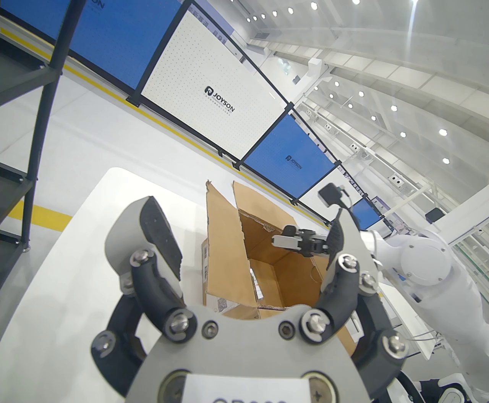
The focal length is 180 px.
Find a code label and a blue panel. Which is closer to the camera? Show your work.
Code label: at (221, 305), depth ≈ 37.6 cm
Blue panel: at (305, 176), depth ≈ 314.6 cm
Depths: 37.6 < 314.6
Answer: code label
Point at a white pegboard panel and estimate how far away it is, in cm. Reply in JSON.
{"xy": [183, 64], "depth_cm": 184.5}
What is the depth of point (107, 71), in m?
1.749
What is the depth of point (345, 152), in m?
6.873
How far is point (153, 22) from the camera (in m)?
1.566
